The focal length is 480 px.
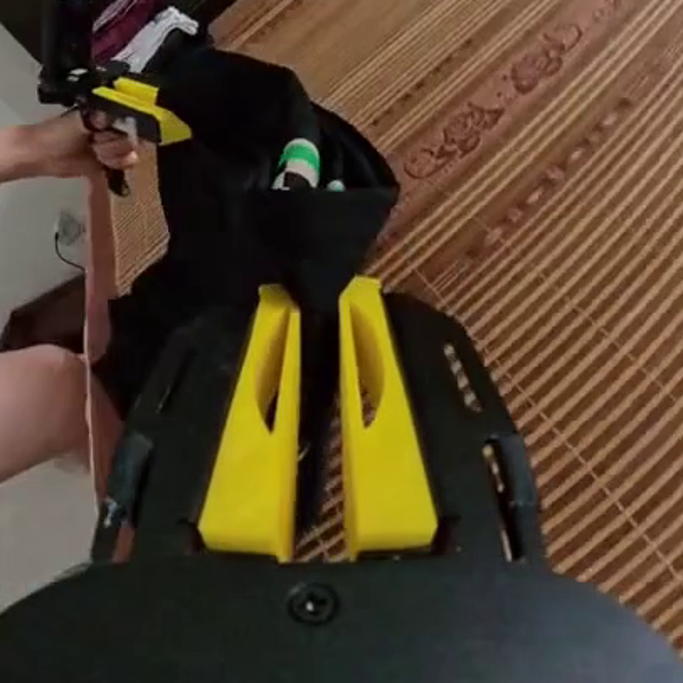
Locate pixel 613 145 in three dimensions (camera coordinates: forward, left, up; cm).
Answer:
(31.2, -21.3, 13.9)

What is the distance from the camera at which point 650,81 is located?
0.307 m

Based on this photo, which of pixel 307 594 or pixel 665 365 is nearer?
pixel 307 594

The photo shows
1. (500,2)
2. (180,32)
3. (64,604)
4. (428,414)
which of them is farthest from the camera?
(180,32)

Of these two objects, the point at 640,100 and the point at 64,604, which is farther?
the point at 640,100

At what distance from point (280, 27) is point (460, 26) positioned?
0.423 metres

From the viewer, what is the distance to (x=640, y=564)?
8.54 inches

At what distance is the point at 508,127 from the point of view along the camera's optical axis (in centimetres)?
37.3

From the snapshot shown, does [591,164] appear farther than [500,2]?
No

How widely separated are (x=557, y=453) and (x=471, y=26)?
46.4 cm

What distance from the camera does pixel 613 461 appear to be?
0.809 ft

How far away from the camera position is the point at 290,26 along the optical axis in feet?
2.322

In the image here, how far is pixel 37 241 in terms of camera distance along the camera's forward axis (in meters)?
1.504

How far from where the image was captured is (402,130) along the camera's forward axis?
0.447 meters

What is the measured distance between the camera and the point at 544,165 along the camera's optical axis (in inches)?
13.43

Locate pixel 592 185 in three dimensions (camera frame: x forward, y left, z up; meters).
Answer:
(0.312, -0.189, 0.106)

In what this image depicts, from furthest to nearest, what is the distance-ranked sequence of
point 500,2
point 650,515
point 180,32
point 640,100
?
point 180,32 > point 500,2 > point 640,100 > point 650,515

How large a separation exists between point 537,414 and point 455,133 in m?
0.267

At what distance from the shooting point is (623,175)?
0.986 ft

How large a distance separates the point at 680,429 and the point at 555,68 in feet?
1.085

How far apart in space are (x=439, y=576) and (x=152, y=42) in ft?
3.390

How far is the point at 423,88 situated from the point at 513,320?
29.3 centimetres

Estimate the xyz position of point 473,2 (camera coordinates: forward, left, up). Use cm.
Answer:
(46.8, -17.1, 40.1)
